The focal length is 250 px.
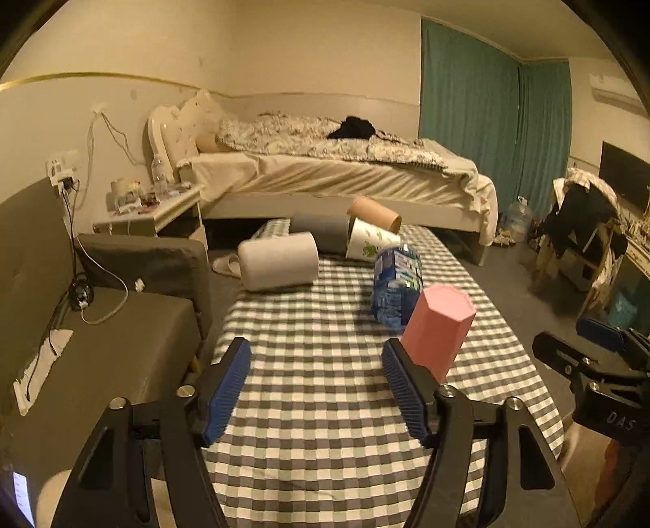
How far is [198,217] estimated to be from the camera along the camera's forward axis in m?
1.210

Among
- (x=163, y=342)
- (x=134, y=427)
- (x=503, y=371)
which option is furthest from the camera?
(x=163, y=342)

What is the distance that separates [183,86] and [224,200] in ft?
3.520

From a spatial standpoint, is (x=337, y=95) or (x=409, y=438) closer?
(x=409, y=438)

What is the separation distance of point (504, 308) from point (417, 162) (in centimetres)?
94.3

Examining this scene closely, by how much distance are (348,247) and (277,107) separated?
2.619 meters

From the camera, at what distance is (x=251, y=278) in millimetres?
312

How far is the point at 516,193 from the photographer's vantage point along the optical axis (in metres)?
2.523

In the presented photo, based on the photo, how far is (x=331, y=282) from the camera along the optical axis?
367mm

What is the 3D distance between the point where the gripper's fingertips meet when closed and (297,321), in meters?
0.168

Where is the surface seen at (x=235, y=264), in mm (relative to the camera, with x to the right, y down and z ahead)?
(-434, -74, 1302)

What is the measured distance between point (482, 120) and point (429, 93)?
81.0 cm

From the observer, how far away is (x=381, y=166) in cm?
119.1

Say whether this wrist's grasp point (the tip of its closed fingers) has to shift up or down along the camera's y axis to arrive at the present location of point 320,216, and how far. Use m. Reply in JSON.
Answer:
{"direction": "up", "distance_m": 0.139}

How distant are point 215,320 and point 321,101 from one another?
96.77 inches

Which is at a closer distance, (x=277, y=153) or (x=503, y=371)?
(x=503, y=371)

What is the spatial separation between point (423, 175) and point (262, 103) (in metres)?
2.044

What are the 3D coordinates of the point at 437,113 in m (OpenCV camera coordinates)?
(1.432, -1.940, 2.198)

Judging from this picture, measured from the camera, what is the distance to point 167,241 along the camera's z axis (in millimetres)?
634

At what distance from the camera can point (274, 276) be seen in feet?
1.049

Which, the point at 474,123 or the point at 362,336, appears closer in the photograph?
the point at 362,336

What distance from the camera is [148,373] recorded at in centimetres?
42.4

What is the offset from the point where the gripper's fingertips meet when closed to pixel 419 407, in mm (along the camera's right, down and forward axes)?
(34, 7, -62)

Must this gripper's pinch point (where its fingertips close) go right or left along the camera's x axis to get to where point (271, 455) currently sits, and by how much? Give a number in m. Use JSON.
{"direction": "left", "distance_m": 0.035}

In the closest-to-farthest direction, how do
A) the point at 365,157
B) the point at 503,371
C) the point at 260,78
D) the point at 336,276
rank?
the point at 503,371
the point at 336,276
the point at 365,157
the point at 260,78

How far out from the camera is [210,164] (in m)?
1.191

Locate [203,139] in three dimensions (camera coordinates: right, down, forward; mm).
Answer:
(-769, -950, 1393)
